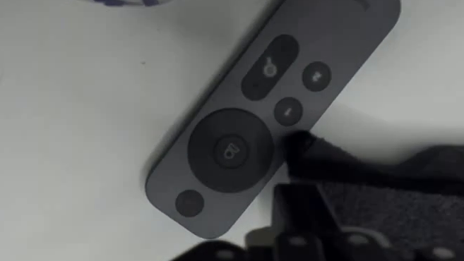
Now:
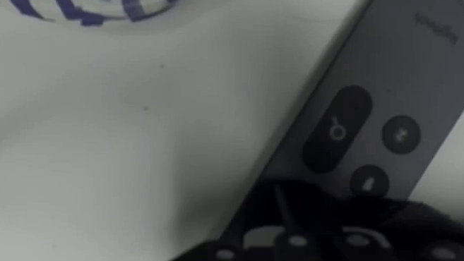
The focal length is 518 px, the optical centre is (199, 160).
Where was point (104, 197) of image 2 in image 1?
[107, 130]
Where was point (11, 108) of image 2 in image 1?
[31, 55]
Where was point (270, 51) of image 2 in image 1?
[244, 22]
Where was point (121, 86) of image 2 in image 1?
[124, 43]
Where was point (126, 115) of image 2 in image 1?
[126, 66]
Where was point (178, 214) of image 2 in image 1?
[165, 146]
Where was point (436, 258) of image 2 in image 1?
on the gripper
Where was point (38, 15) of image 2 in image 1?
out of view
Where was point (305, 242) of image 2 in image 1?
on the gripper
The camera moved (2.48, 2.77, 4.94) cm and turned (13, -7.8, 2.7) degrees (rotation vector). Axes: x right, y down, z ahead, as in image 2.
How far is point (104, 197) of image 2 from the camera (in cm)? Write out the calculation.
Same point in image 1: (107, 130)
Lens distortion: small
Without the rotation = (107, 130) rotated by (-13, 7.8, -2.7) degrees = (179, 251)
Parallax in x = 179 − 104 = 75 px
Pixels from centre = 179 − 199 = -20 px
Depth = (focal length × move right − pixels from centre × move ahead) ÷ parallax = (518 × 2.48 − (-20) × 4.94) ÷ 75 = (1284.64 − (-98.8)) ÷ 75 = 1383.44 ÷ 75 = 18.4 cm
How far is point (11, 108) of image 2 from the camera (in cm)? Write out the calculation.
Same point in image 1: (31, 55)
Lens distortion: small
Without the rotation = (31, 55) rotated by (-13, 7.8, -2.7) degrees = (107, 182)
Parallax in x = 107 − 11 = 96 px
Pixels from centre = 107 − 199 = -92 px
Depth = (focal length × move right − pixels from centre × move ahead) ÷ parallax = (518 × 2.48 − (-92) × 4.94) ÷ 96 = (1284.64 − (-454.48)) ÷ 96 = 1739.12 ÷ 96 = 18.1 cm
